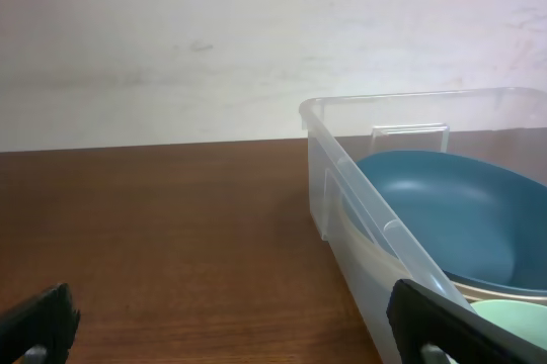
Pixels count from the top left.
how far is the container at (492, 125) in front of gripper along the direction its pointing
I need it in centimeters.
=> 32 cm
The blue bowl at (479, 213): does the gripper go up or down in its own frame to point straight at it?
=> down
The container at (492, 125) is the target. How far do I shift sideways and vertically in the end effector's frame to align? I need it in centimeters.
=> 31 cm right, 4 cm down
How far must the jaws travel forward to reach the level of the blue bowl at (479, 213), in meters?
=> 0.23 m
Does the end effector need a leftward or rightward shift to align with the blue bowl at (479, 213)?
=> right
